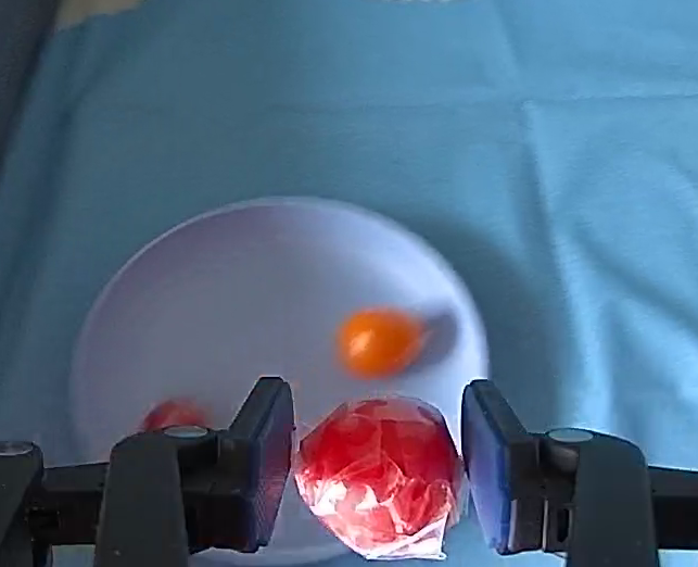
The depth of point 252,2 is 56.5 centimeters.
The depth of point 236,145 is 48.6 centimeters.
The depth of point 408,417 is 14.2 centimeters.
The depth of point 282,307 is 41.3 centimeters.
